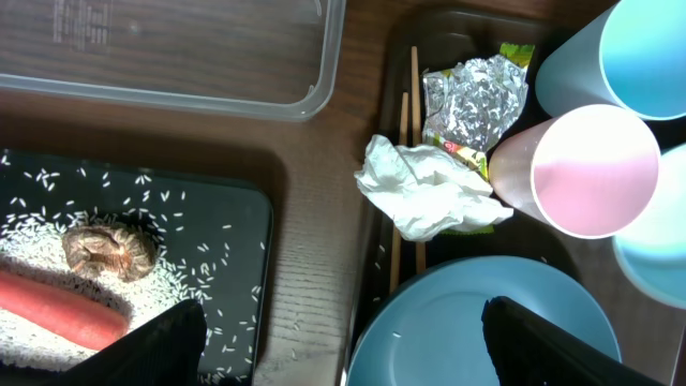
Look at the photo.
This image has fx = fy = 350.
how far is pixel [316, 151] from pixel [228, 64] in real life
I need it in centimetres. -> My estimate is 10 cm.
Quick one: depth of pixel [316, 151]? I need it in centimetres. -> Around 28 cm.
Camera distance of pixel [505, 171]? I need it in centimetres. -> Depth: 24 cm.
Could you figure out which of pixel [551, 255] and pixel [501, 365] is farther away? -> Pixel [551, 255] is the more distant one.
